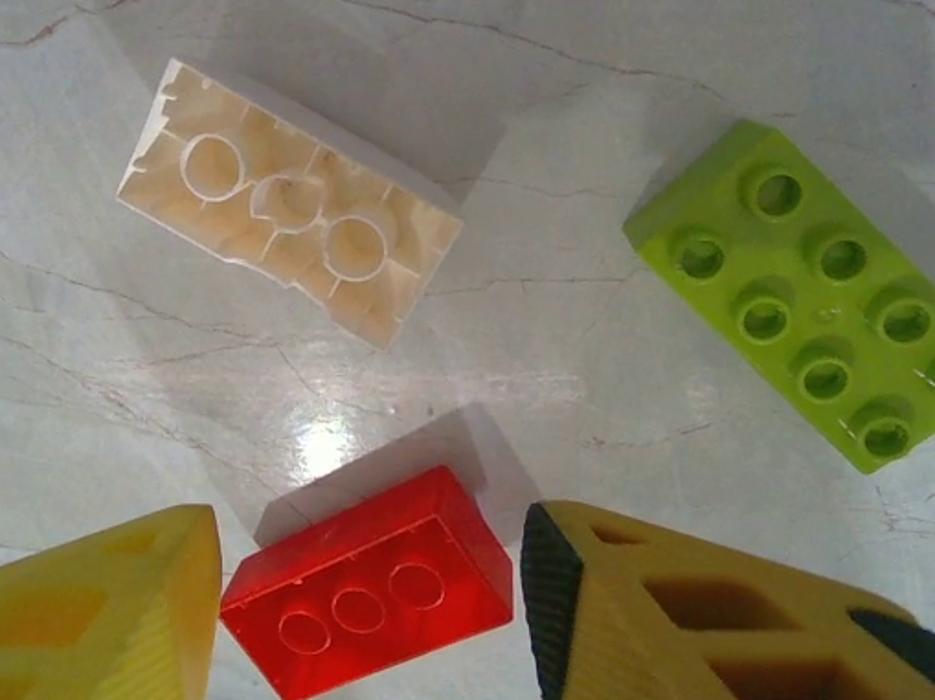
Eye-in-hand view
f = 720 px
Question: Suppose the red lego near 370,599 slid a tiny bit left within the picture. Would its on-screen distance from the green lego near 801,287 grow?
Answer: yes

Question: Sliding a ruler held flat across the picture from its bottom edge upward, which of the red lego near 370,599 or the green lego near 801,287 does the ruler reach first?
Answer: the red lego

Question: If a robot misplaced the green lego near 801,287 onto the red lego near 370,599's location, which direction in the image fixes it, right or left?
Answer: right

